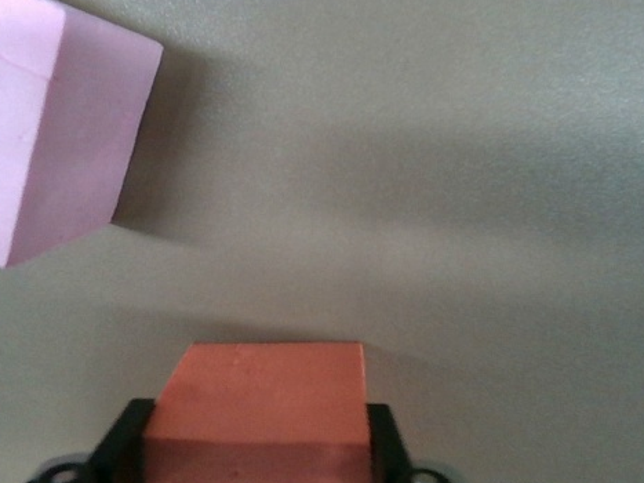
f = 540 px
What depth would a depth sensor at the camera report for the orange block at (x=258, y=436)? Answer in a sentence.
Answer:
Measured from the camera, the orange block at (x=258, y=436) is 134 mm away.
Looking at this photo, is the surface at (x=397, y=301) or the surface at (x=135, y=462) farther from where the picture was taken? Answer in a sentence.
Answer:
Between the surface at (x=397, y=301) and the surface at (x=135, y=462), the more distant from the lens is the surface at (x=397, y=301).
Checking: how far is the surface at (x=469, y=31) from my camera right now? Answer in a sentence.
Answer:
Relative to the camera, the surface at (x=469, y=31) sits at a depth of 164 mm.
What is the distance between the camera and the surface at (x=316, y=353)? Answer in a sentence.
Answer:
Looking through the camera, the surface at (x=316, y=353) is about 181 mm away.
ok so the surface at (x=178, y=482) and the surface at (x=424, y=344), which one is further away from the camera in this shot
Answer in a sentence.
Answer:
In this photo, of the surface at (x=178, y=482) and the surface at (x=424, y=344), the more distant one is the surface at (x=424, y=344).
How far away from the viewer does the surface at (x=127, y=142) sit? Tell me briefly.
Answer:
The surface at (x=127, y=142) is at a depth of 169 mm.
